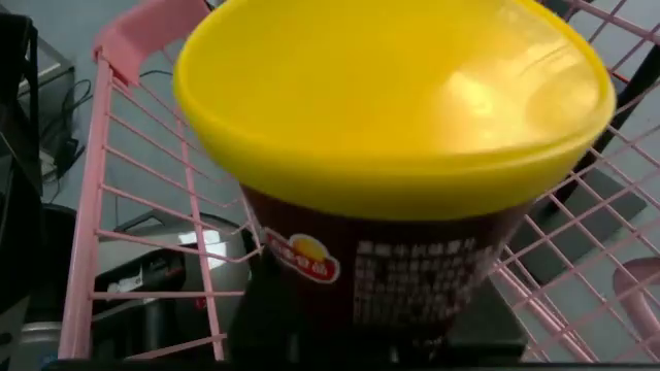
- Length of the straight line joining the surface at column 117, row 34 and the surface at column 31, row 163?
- roughly 29.5 cm
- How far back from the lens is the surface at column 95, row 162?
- roughly 16.2 cm
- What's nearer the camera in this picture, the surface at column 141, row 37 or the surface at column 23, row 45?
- the surface at column 141, row 37
